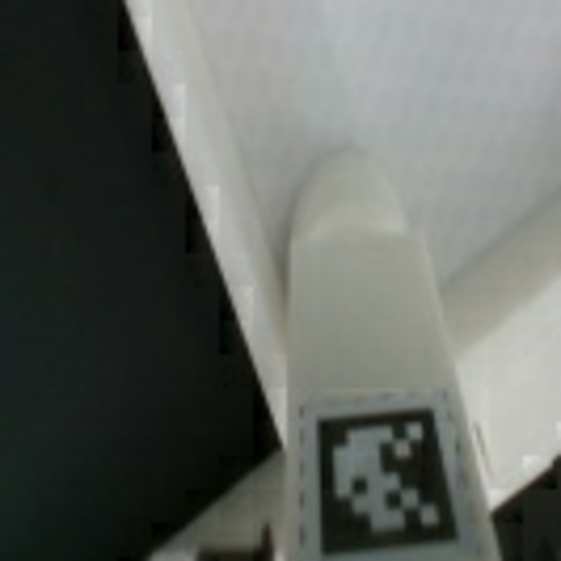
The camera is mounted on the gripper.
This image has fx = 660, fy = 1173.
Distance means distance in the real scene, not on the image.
The spot at pixel (179, 305) from the spot at pixel (263, 179), distance? Answer in a sentence.
Answer:
The spot at pixel (179, 305) and the spot at pixel (263, 179) sit about 3.3 cm from each other.
distance from camera to the spot at pixel (179, 305)? Answer in a sentence.
Answer:
The spot at pixel (179, 305) has a depth from the camera of 19.4 cm.
what depth is the spot at pixel (428, 187) at
Answer in a sentence.
Answer:
The spot at pixel (428, 187) sits 18.2 cm from the camera.
From where this photo was taken, how far away is the spot at pixel (31, 419)? Answer in a sentence.
Answer:
The camera sees the spot at pixel (31, 419) at a depth of 20.4 cm.
How far does the camera sit from the spot at pixel (499, 31)? Answer in a sentence.
Answer:
The distance from the camera to the spot at pixel (499, 31) is 17.2 cm.
Compute the depth of the spot at pixel (482, 2) in camera coordinates. Answer in a sentence.
Answer:
From the lens, the spot at pixel (482, 2) is about 17.1 cm away.
Tell me the distance from the viewpoint to the spot at pixel (229, 339). Answer in a sentence.
Answer:
The image puts the spot at pixel (229, 339) at a depth of 19.6 cm.
